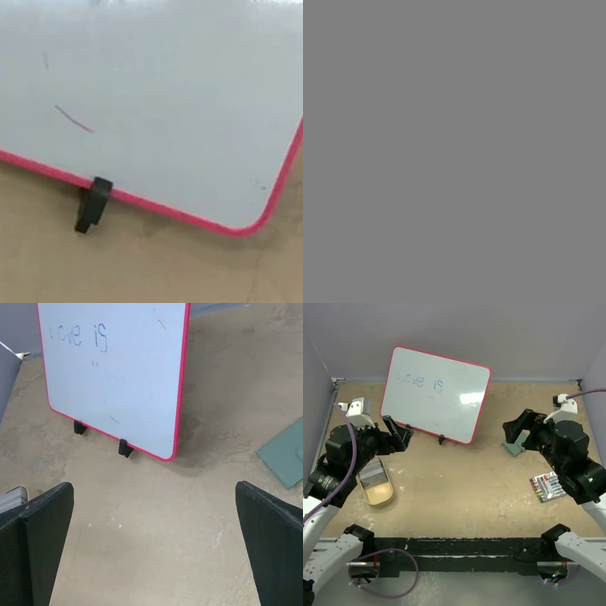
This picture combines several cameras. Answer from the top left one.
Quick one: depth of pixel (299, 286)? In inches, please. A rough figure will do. about 21 inches
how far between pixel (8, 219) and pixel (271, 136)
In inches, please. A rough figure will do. about 7 inches
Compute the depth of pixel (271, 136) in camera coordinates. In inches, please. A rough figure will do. about 18 inches
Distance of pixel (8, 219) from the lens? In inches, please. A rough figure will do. about 18 inches
